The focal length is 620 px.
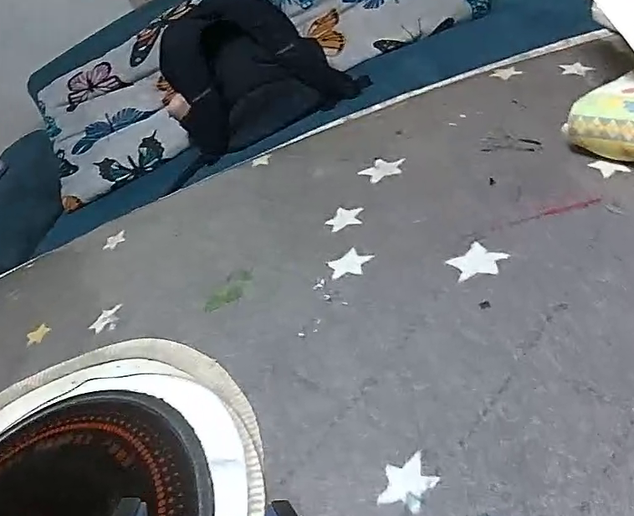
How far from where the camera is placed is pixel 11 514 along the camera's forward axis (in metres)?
0.286

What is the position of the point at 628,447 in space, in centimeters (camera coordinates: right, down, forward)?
(10.7, 5.7, 18.2)

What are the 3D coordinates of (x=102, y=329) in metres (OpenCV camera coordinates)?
(-0.141, 0.046, 0.390)

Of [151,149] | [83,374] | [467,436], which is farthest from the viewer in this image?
[151,149]

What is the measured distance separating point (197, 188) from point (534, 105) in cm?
26.8

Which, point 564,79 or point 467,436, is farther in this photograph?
point 564,79

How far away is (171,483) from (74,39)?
1.907 meters

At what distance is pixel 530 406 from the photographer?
0.699 ft

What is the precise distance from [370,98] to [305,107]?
15.1 cm

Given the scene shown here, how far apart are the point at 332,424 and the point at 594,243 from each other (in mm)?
143

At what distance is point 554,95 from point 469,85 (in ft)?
0.240

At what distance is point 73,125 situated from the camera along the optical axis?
1684 millimetres

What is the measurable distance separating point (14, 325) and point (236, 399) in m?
0.275

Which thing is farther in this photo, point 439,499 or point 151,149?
point 151,149

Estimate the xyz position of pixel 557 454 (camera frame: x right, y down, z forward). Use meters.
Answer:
(0.084, 0.062, 0.193)

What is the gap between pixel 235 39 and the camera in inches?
52.05

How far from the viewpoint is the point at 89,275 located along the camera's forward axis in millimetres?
465

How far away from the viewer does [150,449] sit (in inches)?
11.11

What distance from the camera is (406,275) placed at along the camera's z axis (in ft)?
0.987

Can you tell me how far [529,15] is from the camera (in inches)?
52.76

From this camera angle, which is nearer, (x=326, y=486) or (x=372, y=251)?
(x=326, y=486)

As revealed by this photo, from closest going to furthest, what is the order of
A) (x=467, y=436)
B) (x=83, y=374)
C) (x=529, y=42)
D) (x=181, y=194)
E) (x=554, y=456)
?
(x=554, y=456)
(x=467, y=436)
(x=83, y=374)
(x=181, y=194)
(x=529, y=42)

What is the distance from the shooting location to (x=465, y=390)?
0.759 ft
